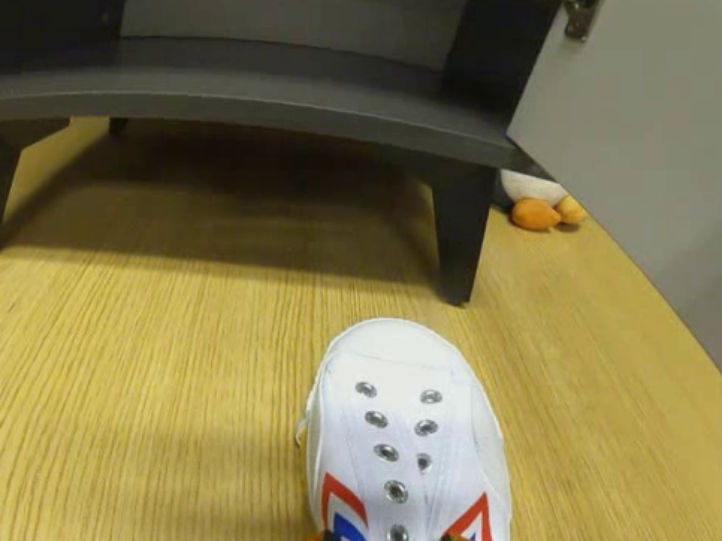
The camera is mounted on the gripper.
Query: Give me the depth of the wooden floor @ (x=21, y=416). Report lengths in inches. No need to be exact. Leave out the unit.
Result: 7
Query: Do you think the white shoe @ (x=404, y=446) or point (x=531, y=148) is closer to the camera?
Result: white shoe @ (x=404, y=446)
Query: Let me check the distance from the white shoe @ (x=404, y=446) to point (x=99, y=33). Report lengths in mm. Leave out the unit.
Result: 462
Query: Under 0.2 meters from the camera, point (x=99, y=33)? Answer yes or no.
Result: No.
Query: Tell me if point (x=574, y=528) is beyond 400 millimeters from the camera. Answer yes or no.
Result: No.
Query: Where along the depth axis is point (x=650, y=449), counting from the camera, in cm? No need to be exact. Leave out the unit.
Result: 24
